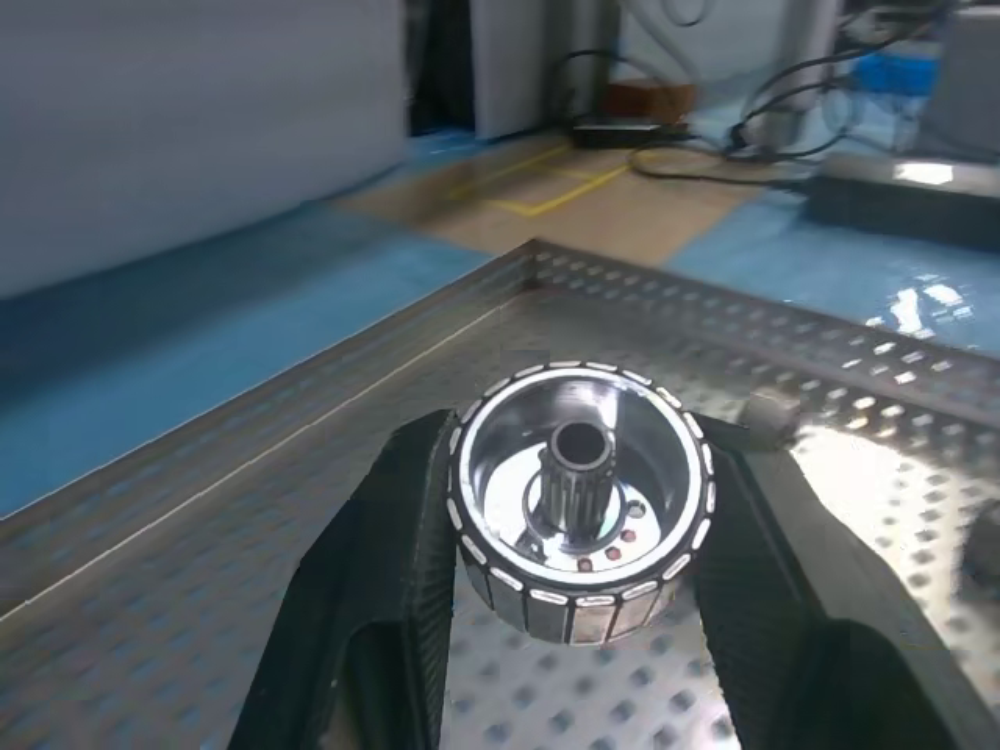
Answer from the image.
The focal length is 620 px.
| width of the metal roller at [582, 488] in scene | 3.5 cm |
